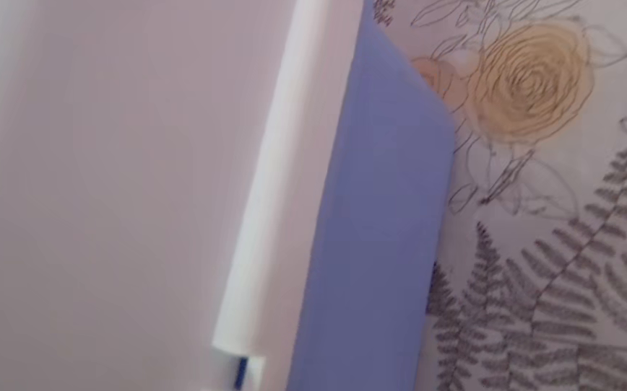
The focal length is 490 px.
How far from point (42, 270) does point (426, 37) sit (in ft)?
0.494

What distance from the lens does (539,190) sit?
0.137 m

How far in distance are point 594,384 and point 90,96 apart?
124 millimetres

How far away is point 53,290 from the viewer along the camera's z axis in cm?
7.1

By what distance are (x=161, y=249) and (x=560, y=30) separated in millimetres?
134

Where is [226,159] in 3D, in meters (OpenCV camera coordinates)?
(-0.014, -0.006, 0.085)

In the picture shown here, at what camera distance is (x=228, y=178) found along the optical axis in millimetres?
85

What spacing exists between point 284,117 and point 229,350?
0.039 m

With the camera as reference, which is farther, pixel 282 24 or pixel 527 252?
pixel 527 252

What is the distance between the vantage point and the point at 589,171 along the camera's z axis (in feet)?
0.423

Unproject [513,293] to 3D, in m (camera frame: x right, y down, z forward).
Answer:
(0.058, 0.026, 0.134)

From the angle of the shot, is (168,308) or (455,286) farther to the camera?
(455,286)

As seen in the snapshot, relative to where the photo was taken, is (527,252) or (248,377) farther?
(527,252)

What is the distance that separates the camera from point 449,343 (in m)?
0.143

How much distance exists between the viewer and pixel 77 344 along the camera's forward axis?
0.073 meters

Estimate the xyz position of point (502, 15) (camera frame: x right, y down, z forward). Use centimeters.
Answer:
(6.5, -5.8, 16.1)

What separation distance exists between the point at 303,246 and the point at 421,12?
0.423 ft

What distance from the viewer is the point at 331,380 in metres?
0.108

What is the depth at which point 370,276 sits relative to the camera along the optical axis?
12.1 cm

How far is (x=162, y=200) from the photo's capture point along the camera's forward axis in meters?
0.079

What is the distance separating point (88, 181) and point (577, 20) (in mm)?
142
